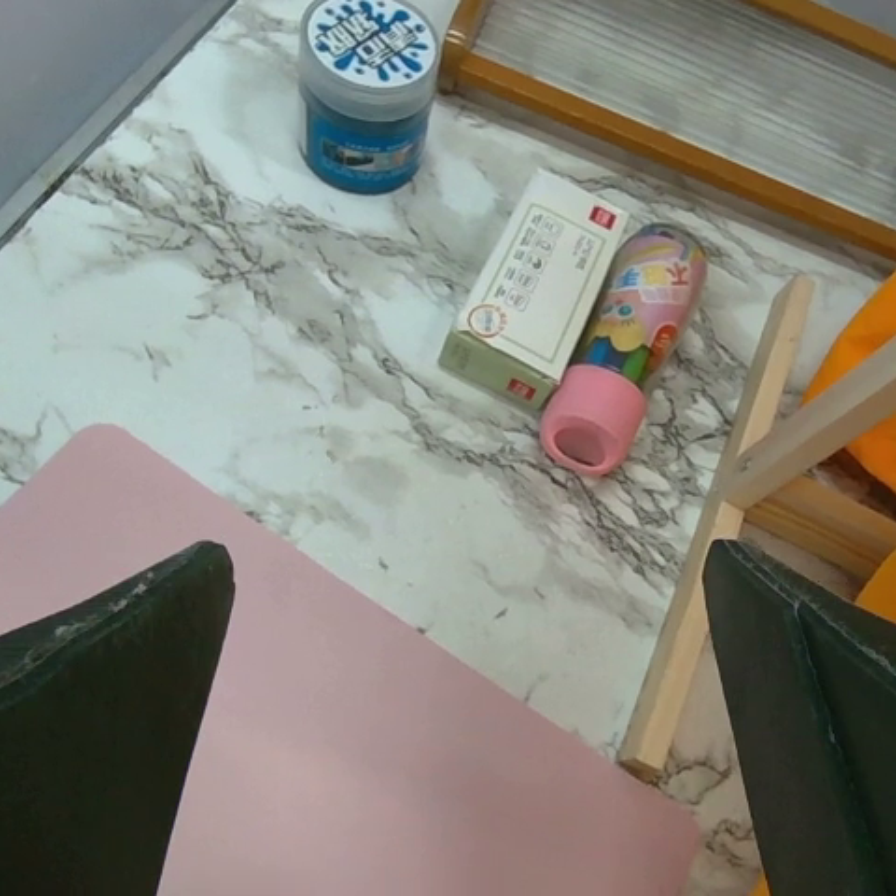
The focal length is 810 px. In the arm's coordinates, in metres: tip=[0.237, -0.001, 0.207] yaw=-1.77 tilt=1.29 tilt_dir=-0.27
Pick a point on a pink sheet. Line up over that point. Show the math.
Pink sheet: at (385, 783)
Spot straight below the gripper: (374, 697)
Error right in the picture ≈ 0.005 m
Error up in the picture ≈ -0.032 m
Picture right, in the arm's axes = (cos(yaw), sin(yaw)) = (cos(-1.77), sin(-1.77)) = (-0.198, -0.980)
Picture up, in the arm's axes = (-sin(yaw), cos(yaw)) = (0.980, -0.198)
Move = error right × picture right + error up × picture up = 0.005 × (-0.198, -0.980) + (-0.032) × (0.980, -0.198) = (-0.032, 0.001) m
New position = tip + move = (0.237, -0.001) + (-0.032, 0.001) = (0.205, 0.000) m
Length of the move = √((-0.032)² + 0.001²) = 0.032 m
Lined up to begin with (within 0.02 m)? 0.032 ≥ 0.02, so no
